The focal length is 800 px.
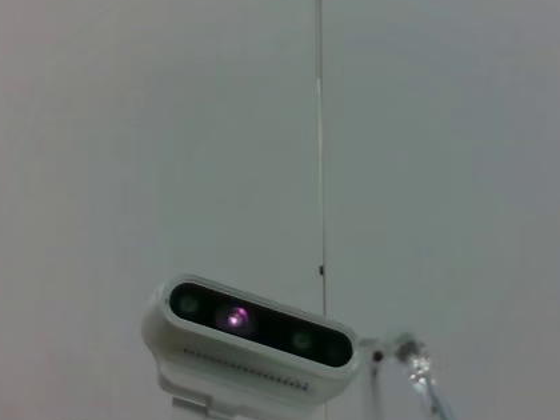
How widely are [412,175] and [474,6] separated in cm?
13.7

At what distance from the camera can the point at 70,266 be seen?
0.65 meters

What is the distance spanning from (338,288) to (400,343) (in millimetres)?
65

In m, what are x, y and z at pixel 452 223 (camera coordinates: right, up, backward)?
(0.135, -0.010, -0.628)

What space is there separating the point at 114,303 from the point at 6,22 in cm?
23.8

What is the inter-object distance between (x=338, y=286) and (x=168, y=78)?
21.2 cm

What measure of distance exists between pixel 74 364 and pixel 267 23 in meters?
0.31

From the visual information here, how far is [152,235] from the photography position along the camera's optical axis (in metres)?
0.65

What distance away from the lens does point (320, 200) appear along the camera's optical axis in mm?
637

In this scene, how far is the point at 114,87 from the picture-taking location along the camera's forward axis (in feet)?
2.13

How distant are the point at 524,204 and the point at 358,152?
136 mm

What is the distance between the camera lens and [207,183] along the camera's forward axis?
0.64 m

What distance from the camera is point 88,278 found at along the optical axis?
65.3 cm

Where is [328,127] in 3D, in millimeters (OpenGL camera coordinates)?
(38, 65, -634)

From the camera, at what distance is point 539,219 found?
623mm

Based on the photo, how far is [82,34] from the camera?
0.65 metres

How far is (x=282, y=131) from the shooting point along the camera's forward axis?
2.090 ft

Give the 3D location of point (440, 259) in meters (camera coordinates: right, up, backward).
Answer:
(0.126, -0.039, -0.630)
